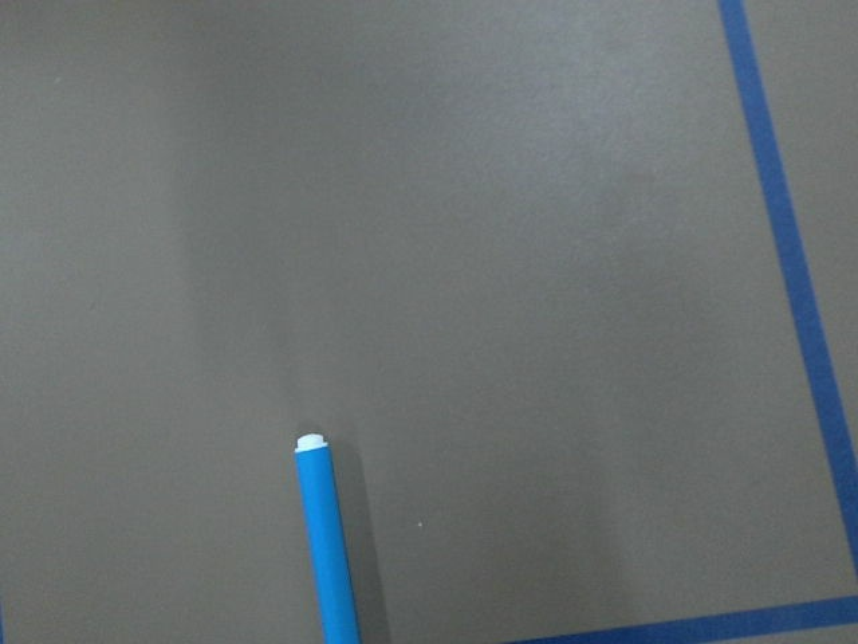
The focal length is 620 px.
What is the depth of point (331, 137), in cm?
29.4
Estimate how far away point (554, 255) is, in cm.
26.9
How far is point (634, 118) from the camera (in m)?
0.270
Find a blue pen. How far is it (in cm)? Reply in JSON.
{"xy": [314, 462], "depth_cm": 25.8}
